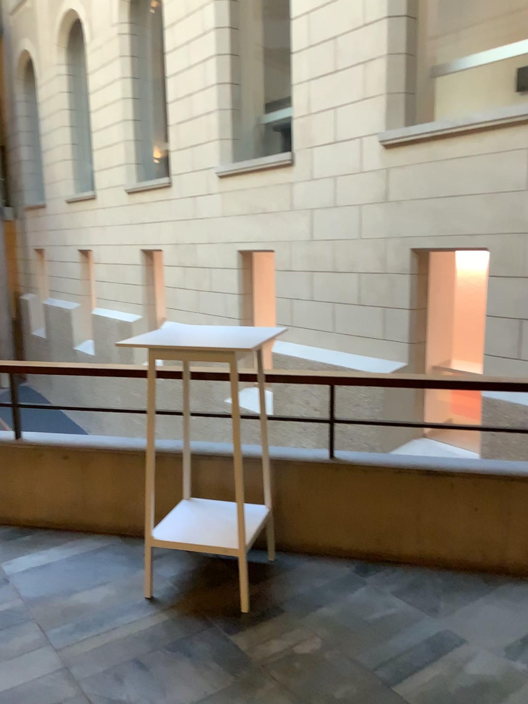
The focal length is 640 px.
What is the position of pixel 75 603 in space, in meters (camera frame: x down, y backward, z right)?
(1.11, -2.83, -0.83)

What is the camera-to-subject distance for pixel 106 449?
3527 mm

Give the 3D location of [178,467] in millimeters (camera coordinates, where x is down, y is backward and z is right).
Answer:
(609, -3390, -451)

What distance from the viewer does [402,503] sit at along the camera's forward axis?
125 inches

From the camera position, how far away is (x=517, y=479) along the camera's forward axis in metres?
3.03

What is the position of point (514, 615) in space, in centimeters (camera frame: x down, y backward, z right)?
(111, -271, 106)

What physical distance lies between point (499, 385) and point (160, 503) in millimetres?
1785

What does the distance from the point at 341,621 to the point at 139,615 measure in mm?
861

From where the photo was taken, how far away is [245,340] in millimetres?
2797

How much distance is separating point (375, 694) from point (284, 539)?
1134 millimetres

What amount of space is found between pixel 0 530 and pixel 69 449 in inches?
24.1

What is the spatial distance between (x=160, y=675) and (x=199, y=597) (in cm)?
52

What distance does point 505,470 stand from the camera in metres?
3.06

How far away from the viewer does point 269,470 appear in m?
3.31

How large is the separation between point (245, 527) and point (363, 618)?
0.62m

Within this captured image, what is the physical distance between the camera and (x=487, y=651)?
247cm

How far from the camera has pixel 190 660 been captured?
2.44 m

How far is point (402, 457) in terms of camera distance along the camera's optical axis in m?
3.21
